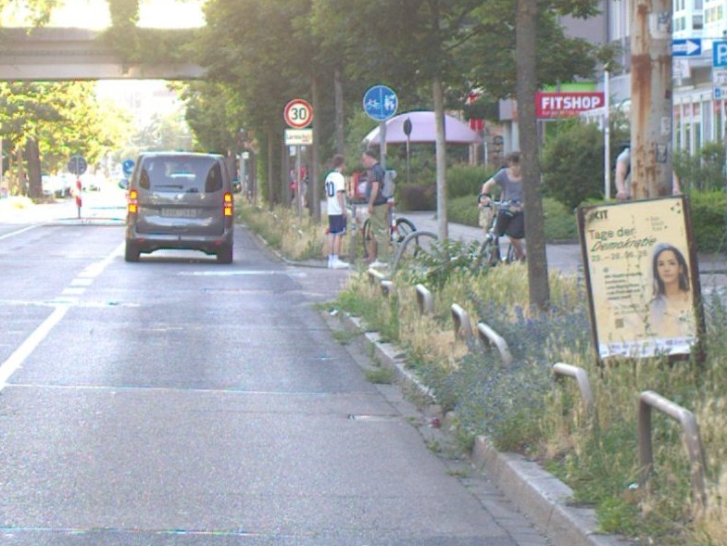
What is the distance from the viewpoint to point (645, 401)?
54.8ft

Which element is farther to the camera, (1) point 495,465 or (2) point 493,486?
(1) point 495,465

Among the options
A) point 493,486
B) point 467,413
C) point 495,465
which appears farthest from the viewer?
point 467,413

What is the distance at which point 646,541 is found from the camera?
41.6ft

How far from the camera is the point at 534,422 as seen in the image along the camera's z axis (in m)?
16.8

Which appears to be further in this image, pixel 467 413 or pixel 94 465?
pixel 467 413

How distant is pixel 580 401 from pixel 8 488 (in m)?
3.02

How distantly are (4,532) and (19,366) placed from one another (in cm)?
1105

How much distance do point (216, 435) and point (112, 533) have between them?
202 inches

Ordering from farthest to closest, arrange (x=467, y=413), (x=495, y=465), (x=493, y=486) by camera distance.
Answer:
1. (x=467, y=413)
2. (x=495, y=465)
3. (x=493, y=486)

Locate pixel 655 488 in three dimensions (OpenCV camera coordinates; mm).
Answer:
(1291, 944, 14128)

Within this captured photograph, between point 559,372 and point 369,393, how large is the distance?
22.0 feet

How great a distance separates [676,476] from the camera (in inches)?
561

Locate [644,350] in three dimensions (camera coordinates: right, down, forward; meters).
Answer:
(1.53, 0.42, 17.45)

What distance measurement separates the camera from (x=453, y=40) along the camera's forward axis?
32103 millimetres

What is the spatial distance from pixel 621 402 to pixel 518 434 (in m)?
0.70

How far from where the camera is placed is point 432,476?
16.7m

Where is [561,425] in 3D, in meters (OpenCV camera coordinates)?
(1.04, 0.79, 16.70)

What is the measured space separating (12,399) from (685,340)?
604cm

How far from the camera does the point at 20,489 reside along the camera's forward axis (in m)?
15.6

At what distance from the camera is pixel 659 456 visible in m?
15.0

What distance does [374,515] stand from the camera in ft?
48.6

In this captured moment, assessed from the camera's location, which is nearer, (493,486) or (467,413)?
(493,486)
